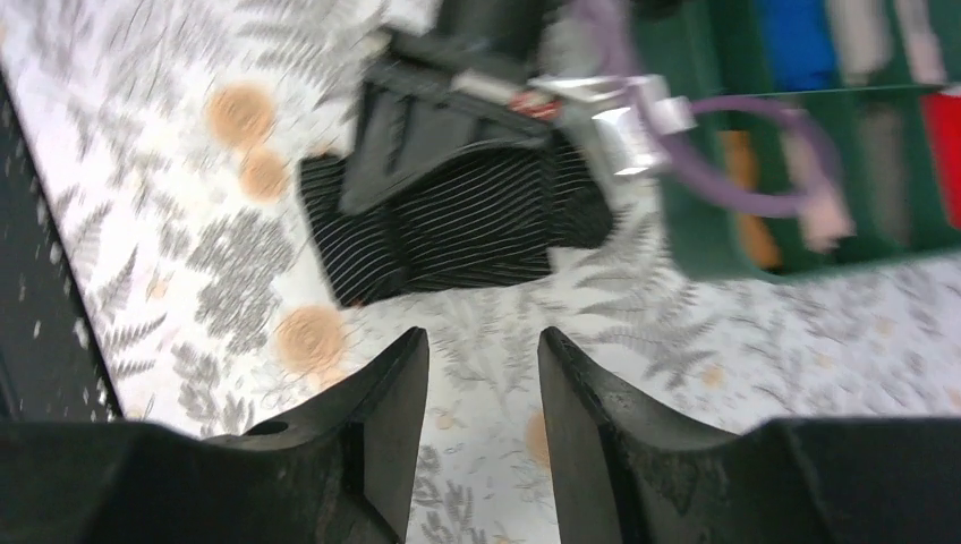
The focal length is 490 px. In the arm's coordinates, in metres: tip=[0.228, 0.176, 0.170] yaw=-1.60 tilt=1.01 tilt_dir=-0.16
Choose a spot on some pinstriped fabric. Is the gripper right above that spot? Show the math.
Pinstriped fabric: pixel (461, 232)
Where the gripper would land: (432, 337)
Gap right in the image: about 0.017 m
Gap up in the image: about 0.066 m
Image right, in the arm's axes = (cos(yaw), sin(yaw)) = (cos(-1.60), sin(-1.60)) = (-0.029, -1.000)
Image up, in the arm's axes = (-sin(yaw), cos(yaw)) = (1.000, -0.029)
Move = gap right * image right + gap up * image up = 0.017 * (-0.029, -1.000) + 0.066 * (1.000, -0.029) = (0.066, -0.019) m
New position = tip + move = (0.228, 0.176) + (0.066, -0.019) = (0.294, 0.157) m
Distance to move = sqrt(0.066^2 + (-0.019)^2) = 0.069 m
Lined up (within 0.02 m)? 0.069 >= 0.02, so no
